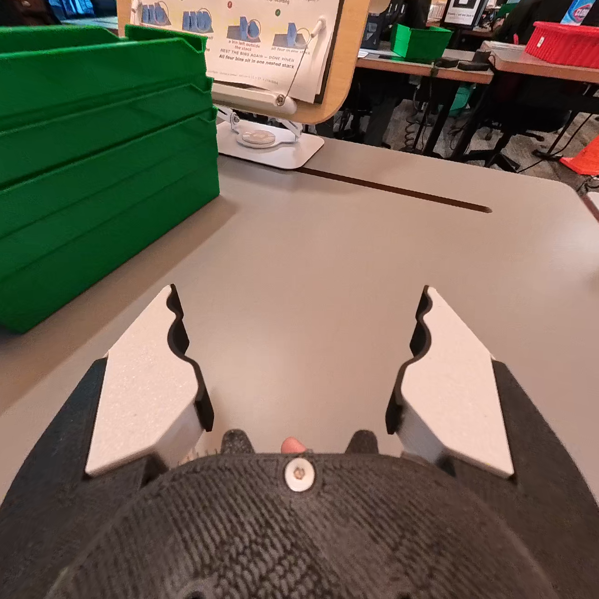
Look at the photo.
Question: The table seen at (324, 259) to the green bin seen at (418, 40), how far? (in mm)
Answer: Approximately 1565 millimetres.

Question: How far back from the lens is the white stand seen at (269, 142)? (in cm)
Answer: Approximately 47.0 centimetres.

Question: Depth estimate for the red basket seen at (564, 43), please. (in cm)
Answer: Approximately 103.7 centimetres.

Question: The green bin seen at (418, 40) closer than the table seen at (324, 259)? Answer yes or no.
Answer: No.

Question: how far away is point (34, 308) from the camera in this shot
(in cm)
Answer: Approximately 20.7 centimetres.

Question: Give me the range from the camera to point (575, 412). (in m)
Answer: Approximately 0.193 metres.

